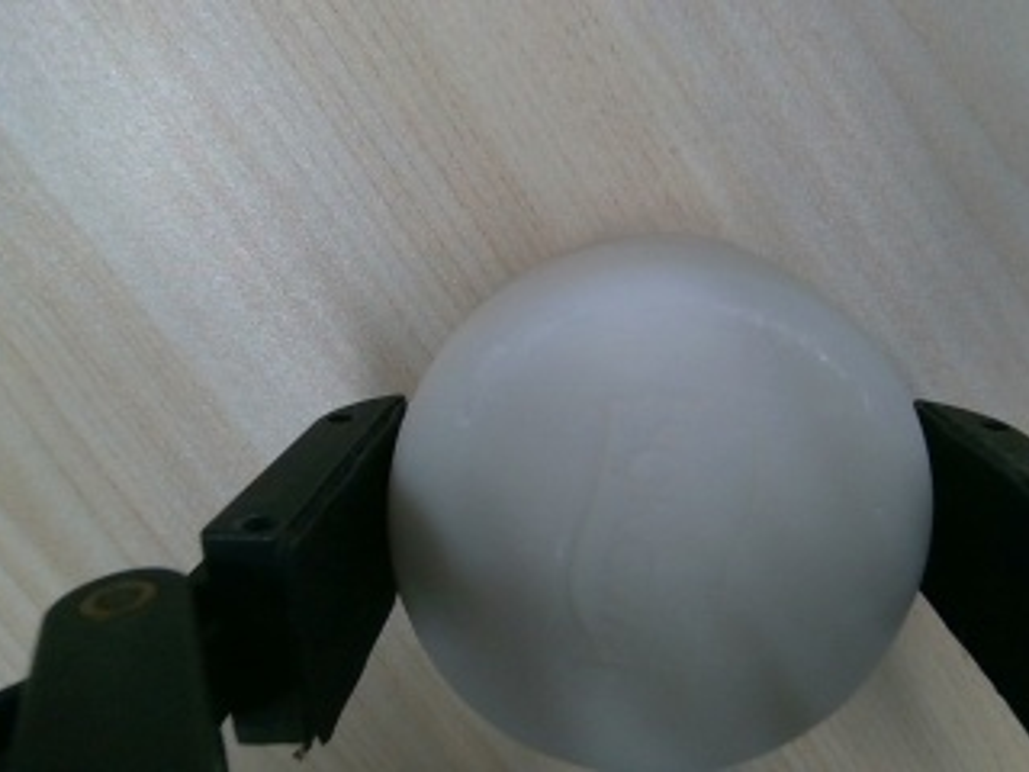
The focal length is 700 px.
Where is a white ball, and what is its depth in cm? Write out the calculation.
Pixel: (664, 474)
Opposite edges: (393, 503), (927, 503)
Size in the image = 927 − 393 = 534 px
True size ≈ 5.9 cm
Distance = focal length × true size ÷ size in the image = 700 × 5.9 ÷ 534 = 7.7 cm
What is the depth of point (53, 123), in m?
0.098
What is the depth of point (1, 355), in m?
0.105
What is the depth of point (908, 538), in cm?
7.6
